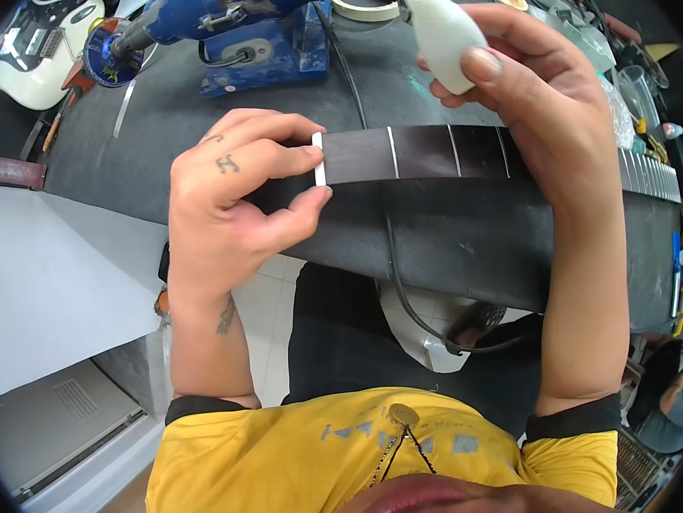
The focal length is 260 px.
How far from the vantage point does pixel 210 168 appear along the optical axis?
0.118 m

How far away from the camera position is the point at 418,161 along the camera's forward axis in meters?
0.186

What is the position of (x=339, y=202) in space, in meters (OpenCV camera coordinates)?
(-0.002, -0.046, 0.224)

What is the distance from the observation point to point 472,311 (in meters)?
0.887

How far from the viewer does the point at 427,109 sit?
20.6cm

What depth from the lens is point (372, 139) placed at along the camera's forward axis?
0.167 meters

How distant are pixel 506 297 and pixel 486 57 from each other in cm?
20.5

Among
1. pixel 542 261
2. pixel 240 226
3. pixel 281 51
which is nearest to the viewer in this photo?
pixel 240 226

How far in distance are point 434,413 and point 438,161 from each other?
316mm

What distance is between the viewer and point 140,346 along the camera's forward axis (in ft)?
3.111

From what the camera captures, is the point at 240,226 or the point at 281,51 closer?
the point at 240,226

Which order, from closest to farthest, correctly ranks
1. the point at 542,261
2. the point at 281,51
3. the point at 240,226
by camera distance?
the point at 240,226 → the point at 281,51 → the point at 542,261

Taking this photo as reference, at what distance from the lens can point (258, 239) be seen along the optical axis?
6.04 inches

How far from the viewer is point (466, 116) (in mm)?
201

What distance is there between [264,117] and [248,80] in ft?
0.376

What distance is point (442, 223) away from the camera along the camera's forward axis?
0.212 m

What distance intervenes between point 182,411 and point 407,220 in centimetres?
32.2

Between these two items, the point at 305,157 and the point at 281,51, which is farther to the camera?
the point at 281,51

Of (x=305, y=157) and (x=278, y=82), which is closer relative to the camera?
(x=305, y=157)

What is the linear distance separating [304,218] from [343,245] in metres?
0.072

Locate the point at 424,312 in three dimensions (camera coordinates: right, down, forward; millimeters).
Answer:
(328, 220, 986)

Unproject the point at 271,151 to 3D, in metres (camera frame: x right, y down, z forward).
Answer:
(-0.037, -0.056, 0.128)

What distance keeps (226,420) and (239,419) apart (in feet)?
0.049
